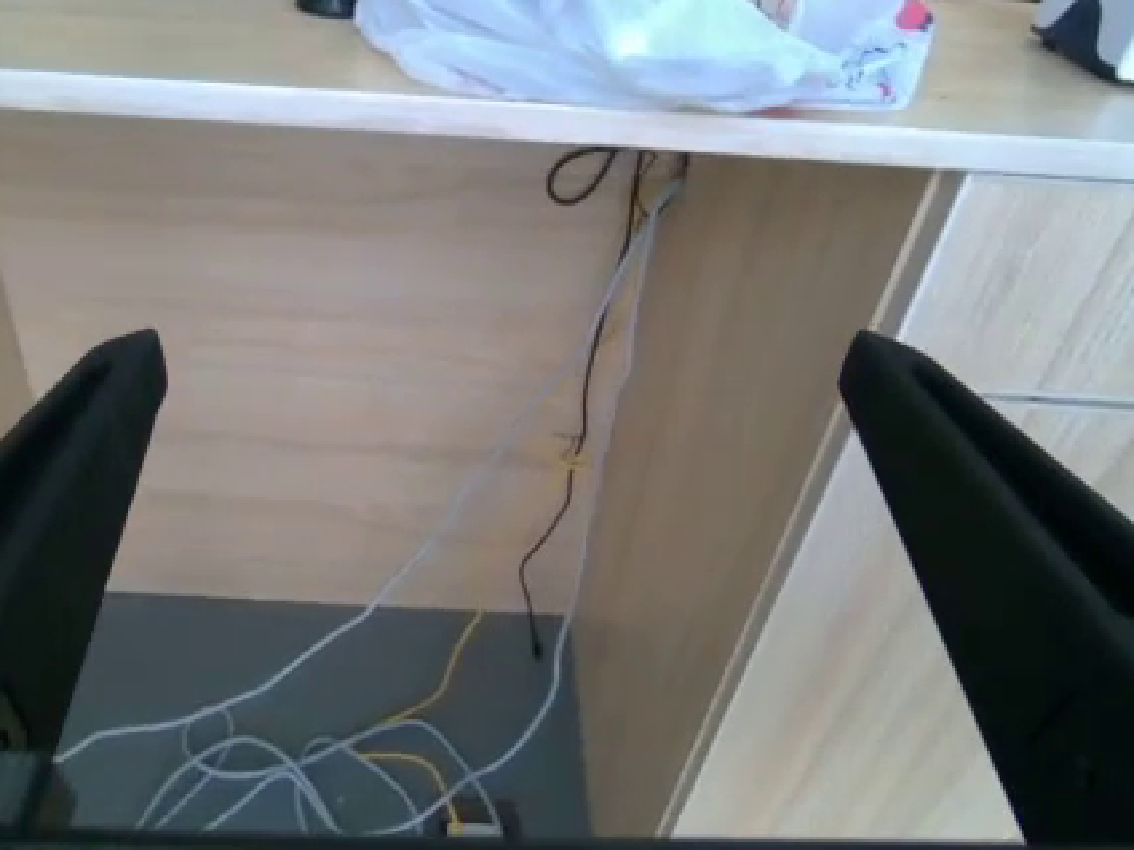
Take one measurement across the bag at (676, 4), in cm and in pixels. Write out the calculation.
Actual span ≈ 29.8 cm
Edges: (359, 4), (921, 4)
Span in pixels = 921 − 359 = 562 px
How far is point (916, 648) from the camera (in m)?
0.629
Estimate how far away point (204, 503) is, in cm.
121.9
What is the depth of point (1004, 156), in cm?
40.5
